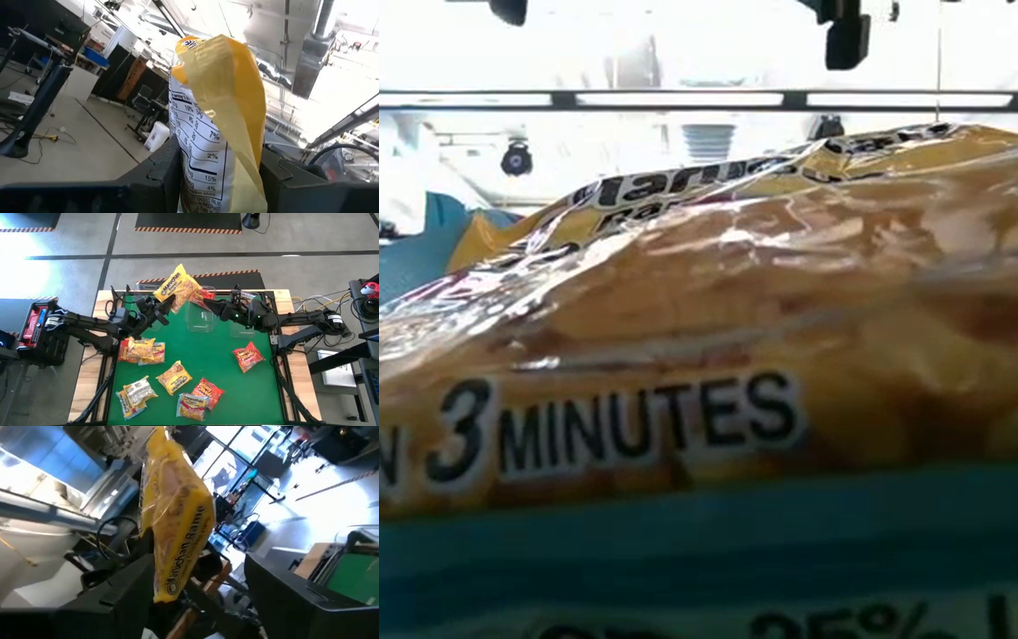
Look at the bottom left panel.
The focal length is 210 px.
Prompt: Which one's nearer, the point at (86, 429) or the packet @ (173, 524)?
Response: packet @ (173, 524)

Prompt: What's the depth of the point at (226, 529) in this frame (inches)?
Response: 194.5

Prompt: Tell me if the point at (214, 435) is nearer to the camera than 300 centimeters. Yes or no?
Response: no

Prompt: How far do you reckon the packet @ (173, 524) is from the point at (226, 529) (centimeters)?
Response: 486.3

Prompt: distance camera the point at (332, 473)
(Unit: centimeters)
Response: 357.8

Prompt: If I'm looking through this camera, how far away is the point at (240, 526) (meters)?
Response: 4.928

